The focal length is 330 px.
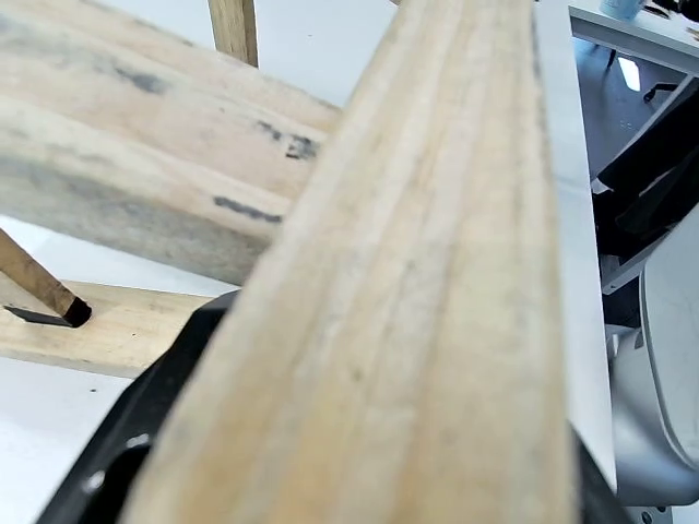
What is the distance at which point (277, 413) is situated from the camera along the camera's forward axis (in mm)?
50

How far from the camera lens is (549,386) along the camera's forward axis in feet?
0.193

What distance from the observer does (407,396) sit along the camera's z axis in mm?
54

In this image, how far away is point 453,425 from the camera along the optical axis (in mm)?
53

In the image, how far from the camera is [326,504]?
0.045 meters

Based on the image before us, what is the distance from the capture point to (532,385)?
0.058 m

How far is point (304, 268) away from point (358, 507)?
0.038m

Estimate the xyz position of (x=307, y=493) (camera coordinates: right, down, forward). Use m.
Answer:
(-0.006, 0.030, 0.046)

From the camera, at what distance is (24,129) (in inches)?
2.48

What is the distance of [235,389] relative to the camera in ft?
0.170

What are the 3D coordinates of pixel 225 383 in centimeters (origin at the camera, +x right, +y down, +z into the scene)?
(-2.0, 1.6, 5.2)

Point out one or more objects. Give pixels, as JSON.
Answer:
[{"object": "board", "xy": [392, 273]}]
